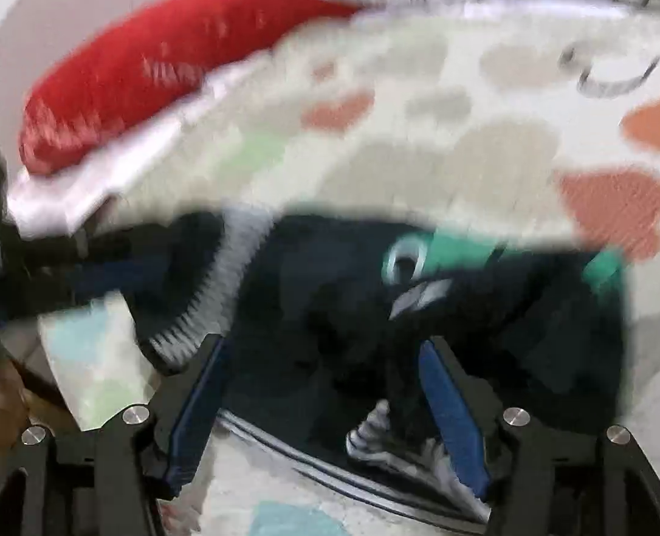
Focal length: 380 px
depth check: the spot at pixel (257, 361) beyond the spot at pixel (343, 5)? Answer yes or no.
=> no
Estimate the camera's range to the spot at pixel (364, 233). Measure in centimeters.
=> 22.2
Need the closer of the spot at pixel (67, 152) and the spot at pixel (53, 17) to the camera.
=> spot at pixel (67, 152)
Can you tell if the spot at pixel (326, 140) is closer to the camera than the spot at pixel (350, 209)? Answer yes or no.
=> no
